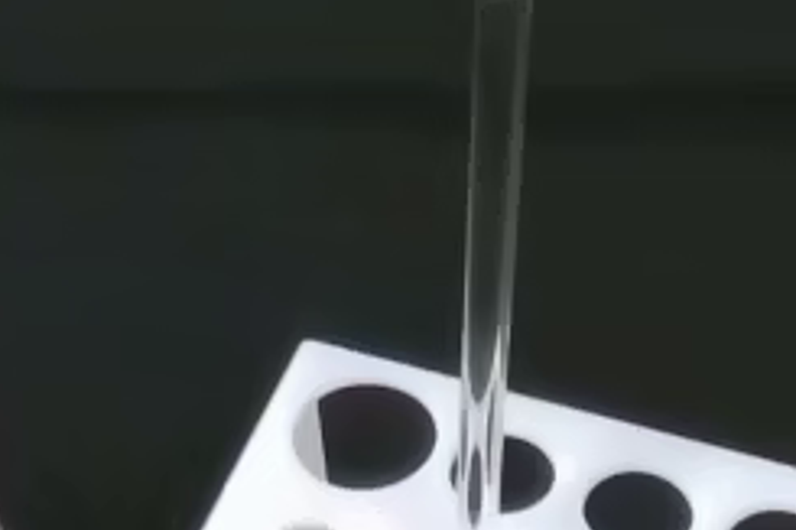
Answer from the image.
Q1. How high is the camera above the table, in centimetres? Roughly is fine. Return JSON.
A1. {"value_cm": 42}

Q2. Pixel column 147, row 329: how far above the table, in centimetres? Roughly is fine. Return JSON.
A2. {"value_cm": 0}

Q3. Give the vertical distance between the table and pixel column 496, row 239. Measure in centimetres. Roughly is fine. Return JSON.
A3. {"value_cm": 20}

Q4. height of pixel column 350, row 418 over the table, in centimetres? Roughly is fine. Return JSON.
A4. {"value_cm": 6}

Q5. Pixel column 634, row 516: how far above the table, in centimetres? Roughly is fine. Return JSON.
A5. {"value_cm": 7}

